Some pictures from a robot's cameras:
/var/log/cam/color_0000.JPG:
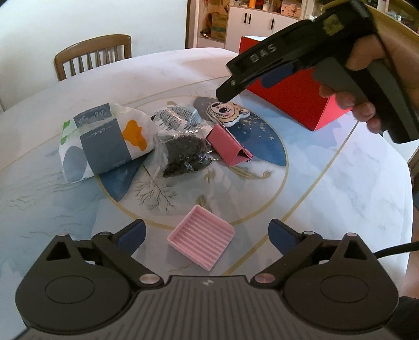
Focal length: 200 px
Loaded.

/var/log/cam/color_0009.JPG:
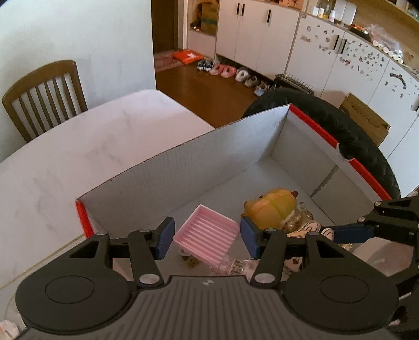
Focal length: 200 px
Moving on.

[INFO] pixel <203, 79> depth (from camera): 2.045 m
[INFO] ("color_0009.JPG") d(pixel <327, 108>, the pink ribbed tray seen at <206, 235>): 0.441 m
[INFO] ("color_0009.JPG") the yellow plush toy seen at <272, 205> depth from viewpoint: 0.214 m
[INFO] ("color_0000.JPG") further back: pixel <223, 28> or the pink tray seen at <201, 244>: pixel <223, 28>
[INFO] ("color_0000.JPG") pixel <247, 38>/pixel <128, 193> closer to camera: pixel <128, 193>
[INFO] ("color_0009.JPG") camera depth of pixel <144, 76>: 1.062 m
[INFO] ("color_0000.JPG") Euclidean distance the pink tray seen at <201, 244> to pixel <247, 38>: 0.363 m
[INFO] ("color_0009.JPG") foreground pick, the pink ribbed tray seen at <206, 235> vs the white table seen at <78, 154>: the pink ribbed tray
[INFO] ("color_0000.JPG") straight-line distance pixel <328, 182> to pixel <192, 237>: 0.185 m
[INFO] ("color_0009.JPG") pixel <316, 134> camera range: 0.224 m
